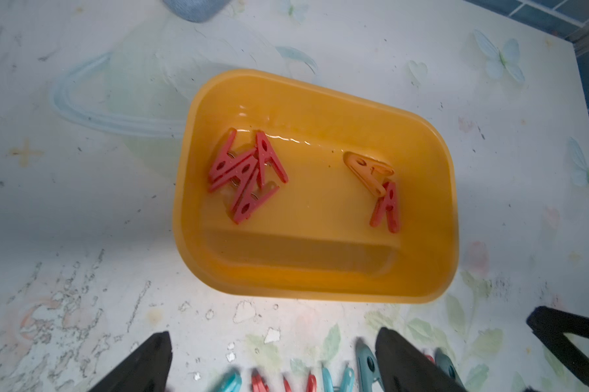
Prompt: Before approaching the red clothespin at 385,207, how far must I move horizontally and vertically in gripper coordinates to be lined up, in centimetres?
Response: right 13.4cm, then down 3.0cm

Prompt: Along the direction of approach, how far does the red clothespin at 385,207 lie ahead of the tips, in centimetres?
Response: about 17.2cm

